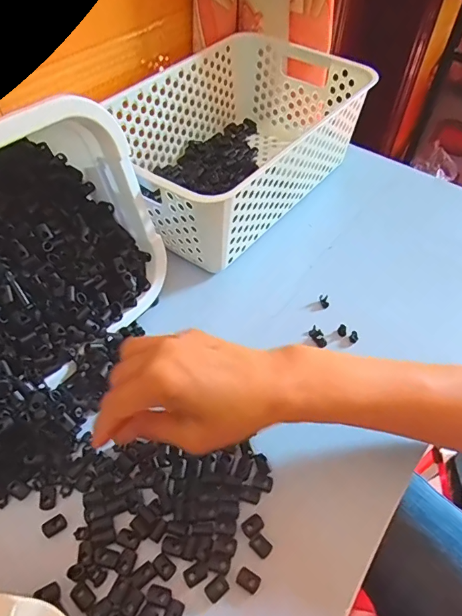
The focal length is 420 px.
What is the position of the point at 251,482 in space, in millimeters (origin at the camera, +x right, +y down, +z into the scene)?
(15, 131, 317)

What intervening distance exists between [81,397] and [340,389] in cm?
21.4

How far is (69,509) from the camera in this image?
12.04 inches

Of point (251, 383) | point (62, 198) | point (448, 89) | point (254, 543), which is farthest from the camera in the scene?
point (448, 89)

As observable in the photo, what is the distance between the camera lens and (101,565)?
0.920ft

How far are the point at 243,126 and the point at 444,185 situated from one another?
11.16 inches

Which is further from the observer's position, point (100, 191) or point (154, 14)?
point (154, 14)

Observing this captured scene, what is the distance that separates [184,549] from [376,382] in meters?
0.17

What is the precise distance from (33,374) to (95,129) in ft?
0.65

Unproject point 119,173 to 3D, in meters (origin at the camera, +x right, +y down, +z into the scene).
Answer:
(-0.093, -0.112, 0.354)

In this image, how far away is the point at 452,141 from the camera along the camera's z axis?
1588 mm

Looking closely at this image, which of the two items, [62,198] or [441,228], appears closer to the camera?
[62,198]

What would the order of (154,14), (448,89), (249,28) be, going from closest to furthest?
1. (154,14)
2. (249,28)
3. (448,89)

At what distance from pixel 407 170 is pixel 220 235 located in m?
0.31

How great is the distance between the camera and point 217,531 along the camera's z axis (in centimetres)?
29.6

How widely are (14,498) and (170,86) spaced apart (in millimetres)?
452

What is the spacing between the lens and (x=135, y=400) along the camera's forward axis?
0.846 feet

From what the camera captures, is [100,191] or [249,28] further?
[249,28]

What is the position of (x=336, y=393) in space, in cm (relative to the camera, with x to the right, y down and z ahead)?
(6.6, 5.4, 26.5)

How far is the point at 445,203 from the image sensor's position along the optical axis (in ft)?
1.84

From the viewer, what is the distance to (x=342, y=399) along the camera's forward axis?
263 mm

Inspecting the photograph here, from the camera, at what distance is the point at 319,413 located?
267mm

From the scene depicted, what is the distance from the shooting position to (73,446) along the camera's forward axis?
1.079ft
